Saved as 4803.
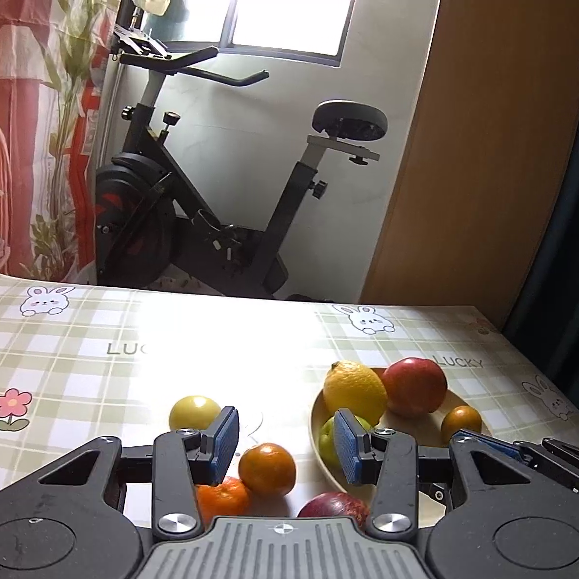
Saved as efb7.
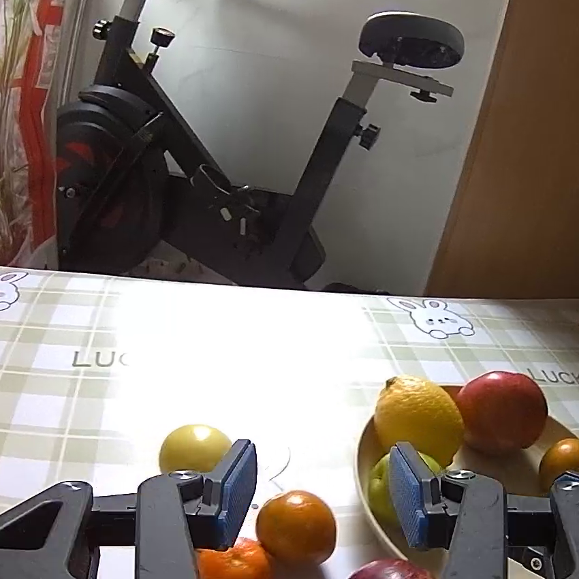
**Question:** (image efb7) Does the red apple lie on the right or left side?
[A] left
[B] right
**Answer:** [B]

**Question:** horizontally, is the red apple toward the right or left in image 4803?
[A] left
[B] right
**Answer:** [B]

